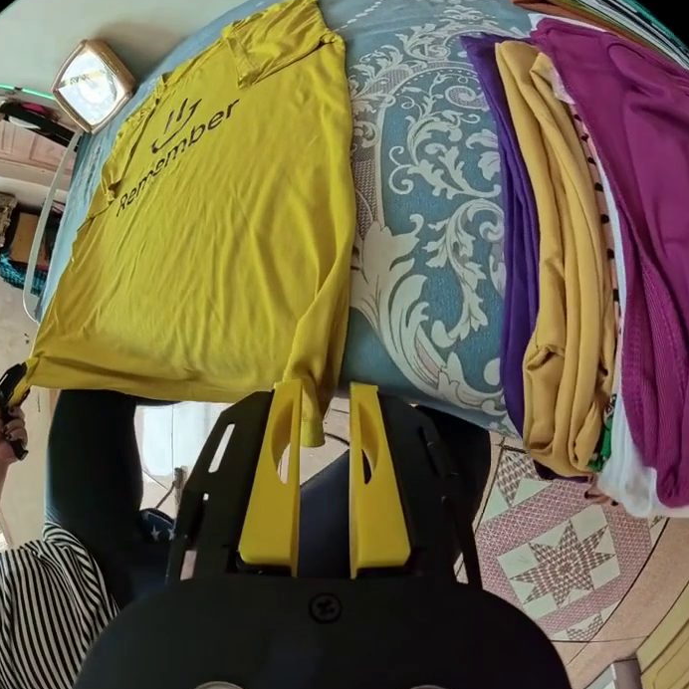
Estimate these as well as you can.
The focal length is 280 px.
Is it point column 168, row 334 or point column 440, row 375 that's closer to the camera?
Answer:
Point column 440, row 375
Depth to point column 221, row 181, please. (in cm) Roughly is fine. Spell it out.
Answer:
Twenty-eight centimetres
How much more remote from the camera is point column 160, row 273 than point column 229, row 522 in cm? Roughly is fine. Spell it out.
Answer:
Twenty-four centimetres
What's the camera's distance to point column 413, row 537 in cm? Roughly is fine. Spell it out.
Answer:
Six centimetres
